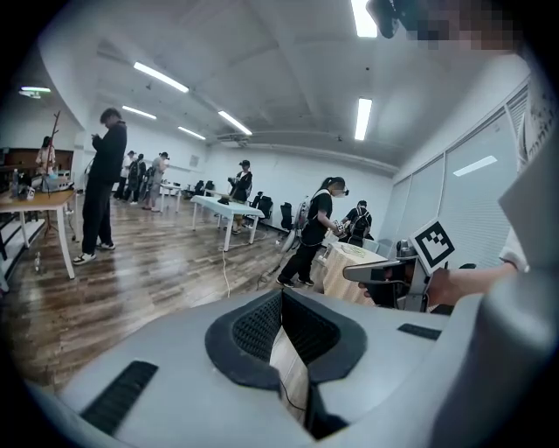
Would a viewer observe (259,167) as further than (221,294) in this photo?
Yes

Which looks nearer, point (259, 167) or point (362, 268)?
point (362, 268)

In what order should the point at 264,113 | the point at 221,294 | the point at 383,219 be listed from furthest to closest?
the point at 264,113 → the point at 383,219 → the point at 221,294

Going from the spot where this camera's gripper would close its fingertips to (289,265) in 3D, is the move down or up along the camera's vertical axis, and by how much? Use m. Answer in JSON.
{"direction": "down", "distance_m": 0.512}

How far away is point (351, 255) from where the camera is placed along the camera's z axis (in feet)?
4.21

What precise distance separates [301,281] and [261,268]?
0.66m

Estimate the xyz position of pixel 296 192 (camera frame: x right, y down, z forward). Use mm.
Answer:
(578, -1016, 4426)

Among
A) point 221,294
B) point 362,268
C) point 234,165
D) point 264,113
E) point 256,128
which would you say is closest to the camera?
point 362,268

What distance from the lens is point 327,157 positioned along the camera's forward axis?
12.740ft

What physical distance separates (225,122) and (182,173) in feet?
11.04

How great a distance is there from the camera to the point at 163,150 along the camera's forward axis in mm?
4347

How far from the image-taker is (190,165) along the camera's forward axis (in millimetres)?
5756

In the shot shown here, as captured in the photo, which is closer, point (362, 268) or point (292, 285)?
point (362, 268)

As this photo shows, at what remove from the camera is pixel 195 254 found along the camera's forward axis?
1.81 m

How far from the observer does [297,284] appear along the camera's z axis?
182.2cm

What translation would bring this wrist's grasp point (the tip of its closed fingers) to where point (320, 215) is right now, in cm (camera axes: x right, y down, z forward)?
(44.5, -13.2, 133.2)

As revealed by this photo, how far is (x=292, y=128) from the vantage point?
4.13 meters

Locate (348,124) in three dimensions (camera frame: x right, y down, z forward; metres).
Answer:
(2.045, -2.894, 3.115)

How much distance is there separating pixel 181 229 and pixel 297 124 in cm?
473.8

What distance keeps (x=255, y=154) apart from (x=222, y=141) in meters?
1.63

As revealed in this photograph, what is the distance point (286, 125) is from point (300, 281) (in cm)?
494.7

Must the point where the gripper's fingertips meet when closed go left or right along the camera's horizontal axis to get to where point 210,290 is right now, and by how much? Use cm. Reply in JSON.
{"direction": "left", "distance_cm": 75.6}

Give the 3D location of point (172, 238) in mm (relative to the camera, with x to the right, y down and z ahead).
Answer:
(-1931, 285, 1999)

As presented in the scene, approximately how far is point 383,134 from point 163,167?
622.1cm

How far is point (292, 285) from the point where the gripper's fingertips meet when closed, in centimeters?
185.8

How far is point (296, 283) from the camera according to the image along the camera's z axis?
186.6 cm

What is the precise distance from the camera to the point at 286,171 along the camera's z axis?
15.012 ft
